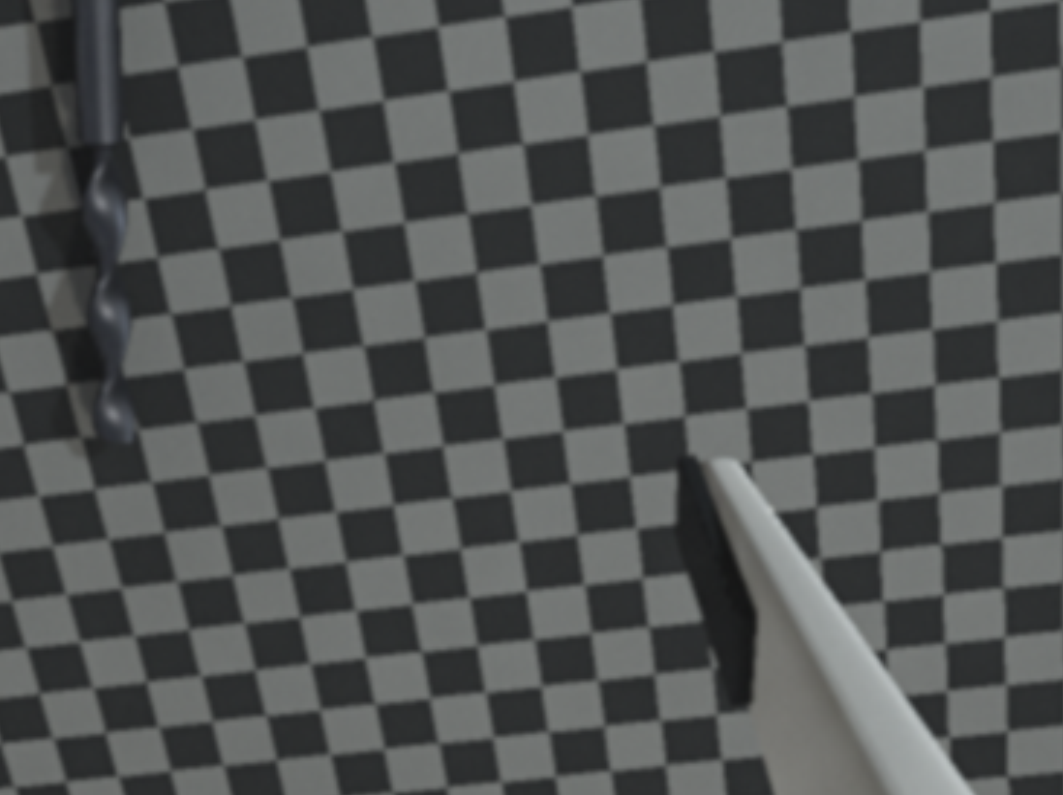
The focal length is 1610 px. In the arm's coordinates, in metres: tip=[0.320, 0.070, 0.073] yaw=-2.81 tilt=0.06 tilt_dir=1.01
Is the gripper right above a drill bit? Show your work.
Drill bit: pixel (100, 126)
Spot straight below the gripper: (365, 245)
Error right in the image ≈ -0.036 m
Error up in the image ≈ 0.021 m
Image right, in the arm's axes = (cos(yaw), sin(yaw)) = (cos(-2.81), sin(-2.81)) = (-0.946, -0.326)
Image up, in the arm's axes = (-sin(yaw), cos(yaw)) = (0.326, -0.946)
Move = error right * image right + error up * image up = -0.036 * (-0.946, -0.326) + 0.021 * (0.326, -0.946) = (0.041, -0.008) m
Target = tip + move = (0.320, 0.070) + (0.041, -0.008) = (0.361, 0.062) m
Length of the move = sqrt(0.041^2 + (-0.008)^2) = 0.042 m
Lined up (within 0.02 m)? 0.042 >= 0.02, so no
